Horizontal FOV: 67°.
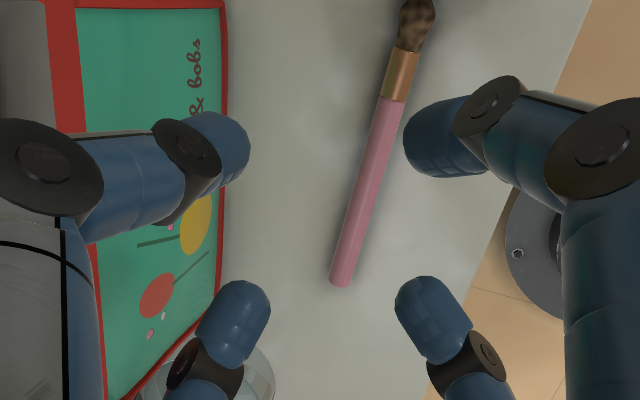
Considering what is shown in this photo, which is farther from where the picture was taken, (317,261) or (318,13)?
(317,261)

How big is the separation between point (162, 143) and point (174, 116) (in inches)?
5.67

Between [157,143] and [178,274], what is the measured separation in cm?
18.1

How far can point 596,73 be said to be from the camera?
969 mm

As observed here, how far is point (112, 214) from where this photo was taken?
3.04 inches

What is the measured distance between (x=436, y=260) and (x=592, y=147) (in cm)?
22.8

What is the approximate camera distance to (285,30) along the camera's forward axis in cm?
25.3

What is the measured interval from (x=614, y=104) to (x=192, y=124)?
0.079m

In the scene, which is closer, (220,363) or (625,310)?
(625,310)

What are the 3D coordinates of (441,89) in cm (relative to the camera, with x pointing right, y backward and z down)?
(6.3, -25.3, -5.7)

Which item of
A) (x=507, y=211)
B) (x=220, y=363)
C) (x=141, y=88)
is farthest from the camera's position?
(x=507, y=211)

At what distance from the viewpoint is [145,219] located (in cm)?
8.7

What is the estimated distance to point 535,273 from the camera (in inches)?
43.35

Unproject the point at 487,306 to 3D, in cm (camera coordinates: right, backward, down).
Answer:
(41.2, -120.2, 26.2)

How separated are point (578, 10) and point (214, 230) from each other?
22.4 cm

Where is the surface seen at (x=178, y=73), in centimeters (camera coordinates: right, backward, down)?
(-6.5, -22.5, -5.8)

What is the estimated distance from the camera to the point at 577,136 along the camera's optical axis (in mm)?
72

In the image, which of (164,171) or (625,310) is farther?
(164,171)

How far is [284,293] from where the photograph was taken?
0.315m

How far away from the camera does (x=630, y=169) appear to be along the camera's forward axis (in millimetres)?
61

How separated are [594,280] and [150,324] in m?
0.230

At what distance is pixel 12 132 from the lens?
67 mm

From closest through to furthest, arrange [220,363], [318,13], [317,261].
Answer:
[220,363], [318,13], [317,261]
